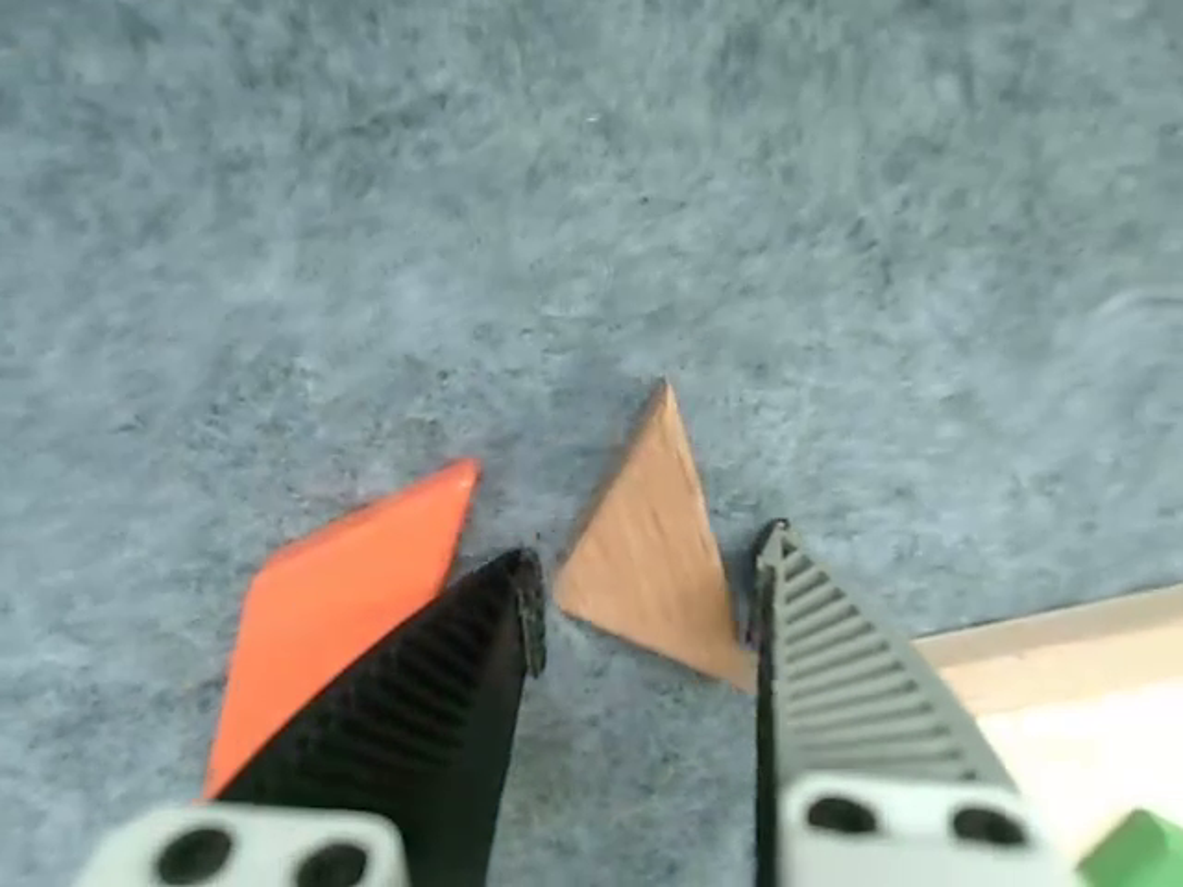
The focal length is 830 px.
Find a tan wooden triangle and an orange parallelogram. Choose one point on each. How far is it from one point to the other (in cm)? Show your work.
Tan wooden triangle: at (638, 536), depth ≈ 11.5 cm
Orange parallelogram: at (342, 599), depth ≈ 11.5 cm
Gap across the image ≈ 4.2 cm
Depth gap = 11.5 - 11.5 = 0.0 cm
Straight-line distance = √(gap across the image² + depth gap²) = √(4.2² + 0.0²) = 4.2 cm
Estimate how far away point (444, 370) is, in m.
0.11
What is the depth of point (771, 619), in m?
0.10
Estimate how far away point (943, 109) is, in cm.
10.3
